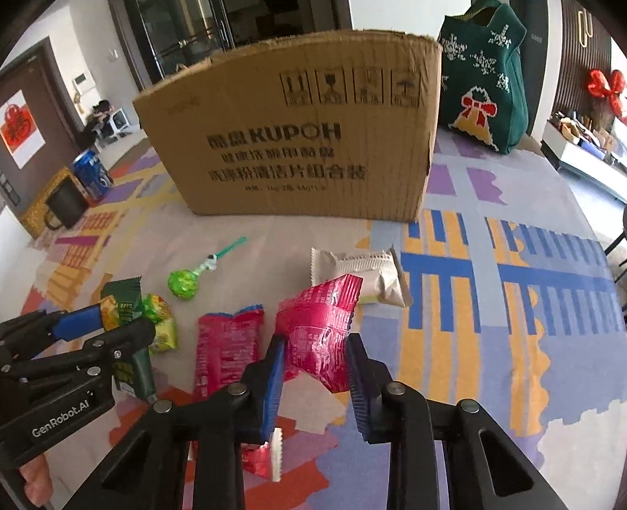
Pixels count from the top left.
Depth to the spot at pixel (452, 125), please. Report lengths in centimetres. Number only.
28.6
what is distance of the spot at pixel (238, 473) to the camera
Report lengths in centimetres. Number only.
4.2
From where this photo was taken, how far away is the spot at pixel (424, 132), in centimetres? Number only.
13.4
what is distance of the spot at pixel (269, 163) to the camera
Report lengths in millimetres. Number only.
182
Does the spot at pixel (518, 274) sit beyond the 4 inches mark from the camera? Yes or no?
Yes.
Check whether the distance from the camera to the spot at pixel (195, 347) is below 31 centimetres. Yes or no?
Yes.
